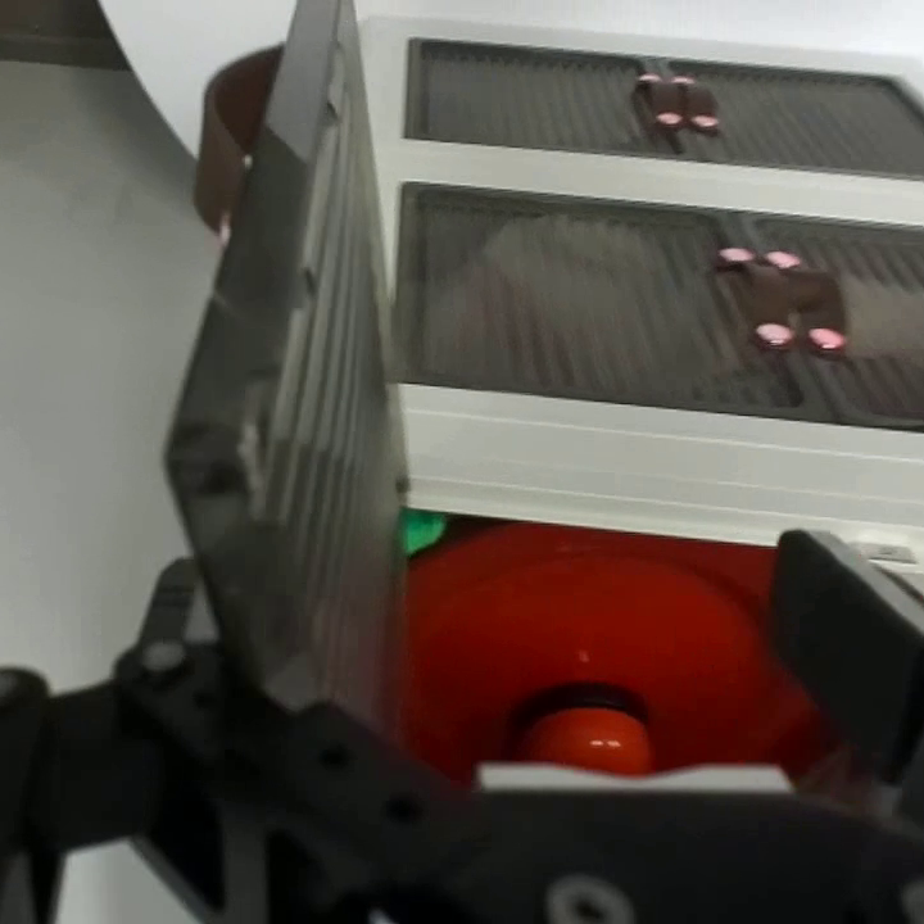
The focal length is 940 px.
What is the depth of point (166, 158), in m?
1.226
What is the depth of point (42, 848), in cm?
9.6
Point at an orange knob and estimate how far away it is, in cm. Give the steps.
Location: (590, 741)
Opposite edges: (529, 728), (652, 748)
Size in pixels = √((652 − 529)² + (748 − 728)²) = 125 px
True size ≈ 5.8 cm
Depth = focal length × true size / size in pixels = 940 × 5.8 / 125 = 43.6 cm
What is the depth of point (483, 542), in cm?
39.8
